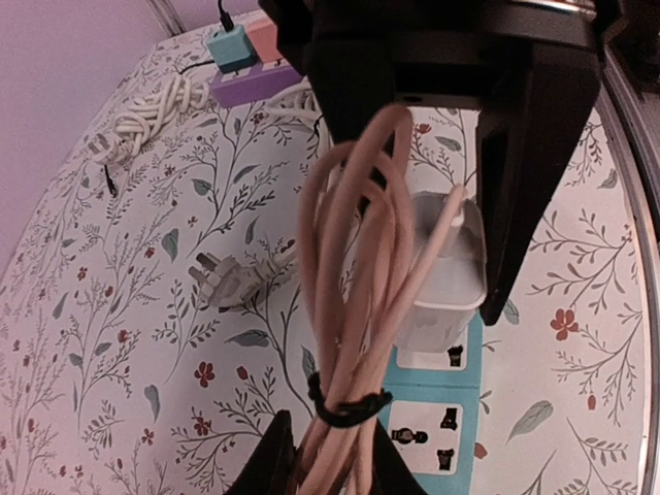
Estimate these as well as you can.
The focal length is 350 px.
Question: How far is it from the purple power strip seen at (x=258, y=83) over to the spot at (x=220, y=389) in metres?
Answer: 0.287

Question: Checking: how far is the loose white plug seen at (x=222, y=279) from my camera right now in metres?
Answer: 0.214

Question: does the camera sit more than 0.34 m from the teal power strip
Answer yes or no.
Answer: no

